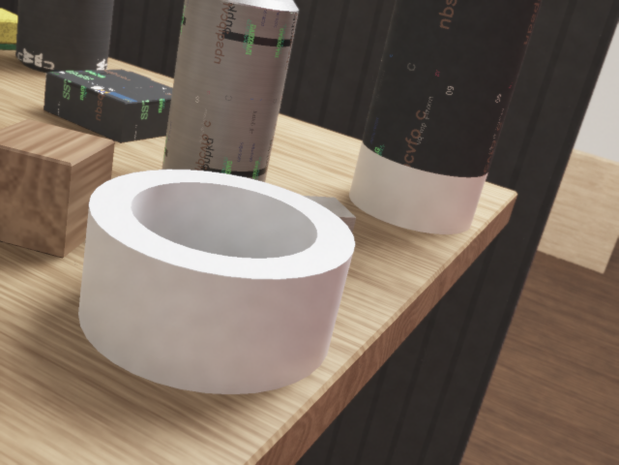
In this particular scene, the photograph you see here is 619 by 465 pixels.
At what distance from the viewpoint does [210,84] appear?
40.6 cm

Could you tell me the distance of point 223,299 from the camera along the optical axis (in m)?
0.245

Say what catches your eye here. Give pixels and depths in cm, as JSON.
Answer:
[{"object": "box", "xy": [109, 103], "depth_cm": 50.0}]

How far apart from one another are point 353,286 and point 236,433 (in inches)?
5.52

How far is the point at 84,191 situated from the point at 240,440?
153 millimetres

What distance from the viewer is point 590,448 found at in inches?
74.99

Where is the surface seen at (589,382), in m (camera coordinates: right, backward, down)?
(0.874, -2.235, 0.466)

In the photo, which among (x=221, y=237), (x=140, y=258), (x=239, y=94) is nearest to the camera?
(x=140, y=258)

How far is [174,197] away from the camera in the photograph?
1.042 feet

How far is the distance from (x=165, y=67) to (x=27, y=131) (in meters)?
0.748

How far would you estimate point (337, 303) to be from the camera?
28.4 cm

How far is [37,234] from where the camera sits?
0.328m

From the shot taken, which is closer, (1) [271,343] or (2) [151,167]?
(1) [271,343]

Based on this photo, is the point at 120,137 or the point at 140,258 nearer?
the point at 140,258

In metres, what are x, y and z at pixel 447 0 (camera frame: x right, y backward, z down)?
(0.080, -0.415, -0.134)

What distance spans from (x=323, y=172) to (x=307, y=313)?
286 mm

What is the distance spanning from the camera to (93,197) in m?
0.281

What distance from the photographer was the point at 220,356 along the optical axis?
25.5 centimetres
